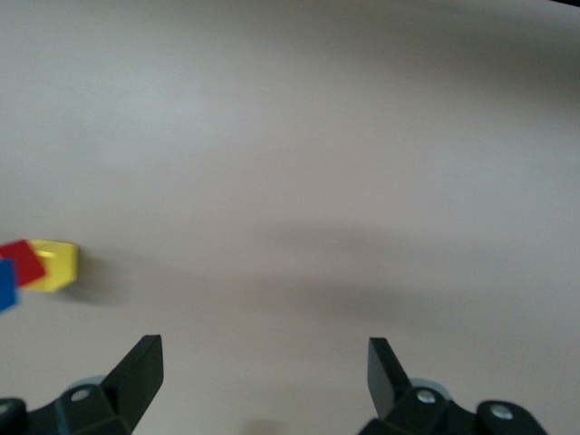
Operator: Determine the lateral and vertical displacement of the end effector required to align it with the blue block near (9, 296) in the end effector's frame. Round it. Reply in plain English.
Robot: In the gripper's frame, pointing the fingers straight at the blue block near (9, 296) calls for a shift of 27 cm left and 4 cm down.
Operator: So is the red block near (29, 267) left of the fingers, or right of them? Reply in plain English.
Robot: The red block near (29, 267) is positioned to the gripper's left.
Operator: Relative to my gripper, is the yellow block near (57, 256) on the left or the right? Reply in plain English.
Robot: To bring the tool in line with the yellow block near (57, 256), nudge it left.
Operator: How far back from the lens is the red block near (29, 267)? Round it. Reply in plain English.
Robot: The distance between the camera and the red block near (29, 267) comes out to 38 cm.
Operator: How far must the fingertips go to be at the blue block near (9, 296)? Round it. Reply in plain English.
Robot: The distance from the fingertips to the blue block near (9, 296) is 34 cm.
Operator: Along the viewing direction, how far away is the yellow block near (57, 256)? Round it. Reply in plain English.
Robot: The yellow block near (57, 256) is at a depth of 42 cm.
